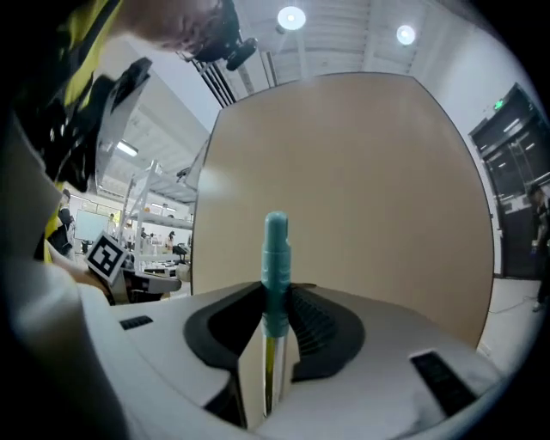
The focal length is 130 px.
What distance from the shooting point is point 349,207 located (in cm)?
24.5

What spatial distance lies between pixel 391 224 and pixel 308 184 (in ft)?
0.640

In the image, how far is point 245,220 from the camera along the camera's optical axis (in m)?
0.322

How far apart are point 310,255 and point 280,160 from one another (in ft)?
0.792

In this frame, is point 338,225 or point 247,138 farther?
point 247,138

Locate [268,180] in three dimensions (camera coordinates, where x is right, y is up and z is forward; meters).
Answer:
(-0.021, 0.095, 0.320)

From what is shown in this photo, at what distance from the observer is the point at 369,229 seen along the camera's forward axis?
0.736ft

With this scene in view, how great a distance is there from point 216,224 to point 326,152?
1.142 ft

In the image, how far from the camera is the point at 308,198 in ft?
0.910

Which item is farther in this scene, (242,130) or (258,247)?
(242,130)

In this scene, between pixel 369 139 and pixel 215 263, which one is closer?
pixel 369 139

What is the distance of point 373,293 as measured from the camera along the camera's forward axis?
19.8 centimetres

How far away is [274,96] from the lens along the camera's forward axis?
0.382m

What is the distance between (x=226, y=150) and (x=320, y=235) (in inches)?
15.66

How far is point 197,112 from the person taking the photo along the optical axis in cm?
104.5

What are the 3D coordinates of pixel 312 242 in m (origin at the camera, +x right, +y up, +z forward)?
(0.073, -0.051, 0.259)

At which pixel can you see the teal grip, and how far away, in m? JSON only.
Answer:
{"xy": [275, 258], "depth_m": 0.094}

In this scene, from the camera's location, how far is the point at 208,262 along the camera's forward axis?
1.121ft
